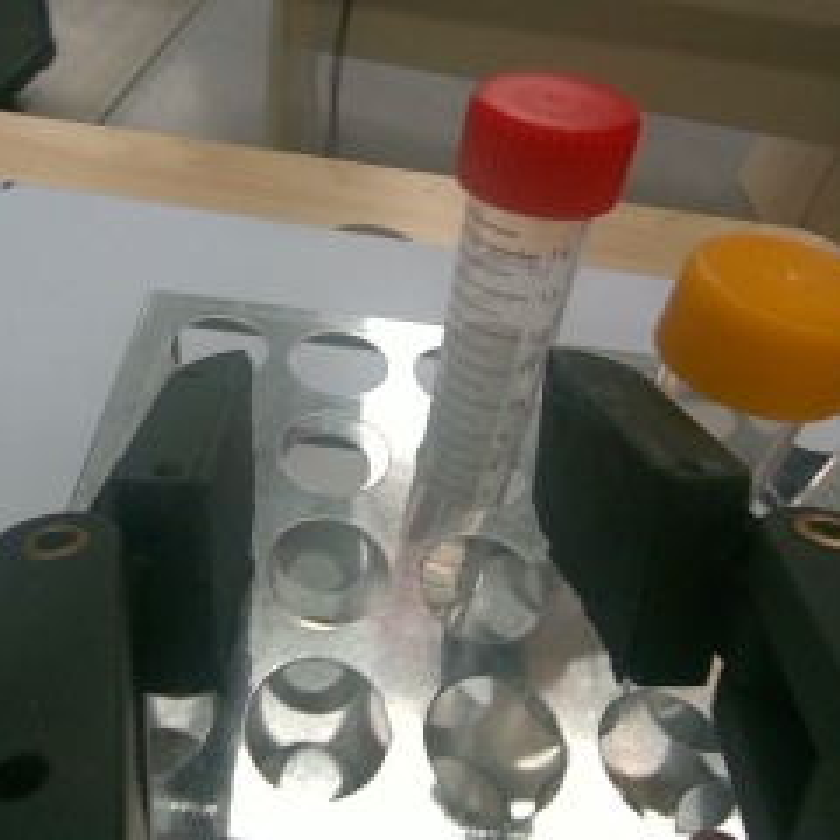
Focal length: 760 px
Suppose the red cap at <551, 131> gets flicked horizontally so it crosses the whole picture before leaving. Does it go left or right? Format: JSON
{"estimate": "left"}
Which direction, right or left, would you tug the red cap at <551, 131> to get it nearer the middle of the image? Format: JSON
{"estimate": "left"}
